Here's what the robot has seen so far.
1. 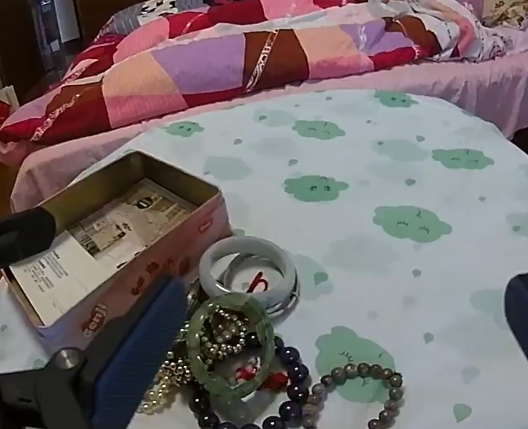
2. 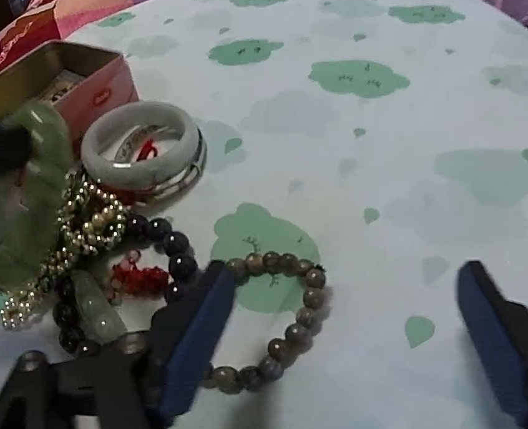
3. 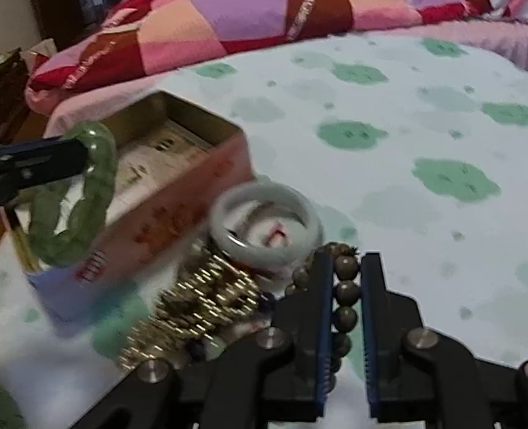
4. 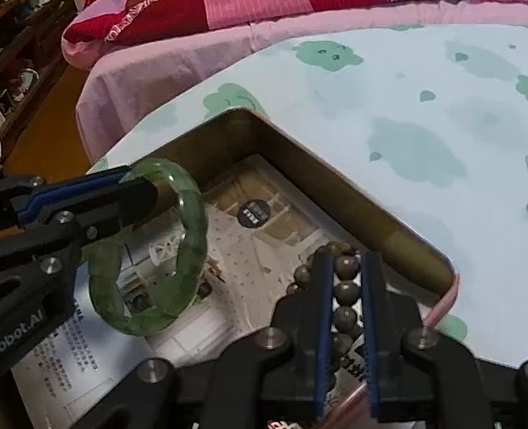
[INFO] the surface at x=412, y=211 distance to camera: 19.5 cm.
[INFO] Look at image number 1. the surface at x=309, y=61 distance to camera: 98.6 cm.
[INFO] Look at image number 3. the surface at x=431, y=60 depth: 40.7 cm.
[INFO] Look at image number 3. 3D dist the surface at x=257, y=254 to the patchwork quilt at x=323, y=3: 86.6 cm.
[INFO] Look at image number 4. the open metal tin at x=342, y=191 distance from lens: 16.7 cm.
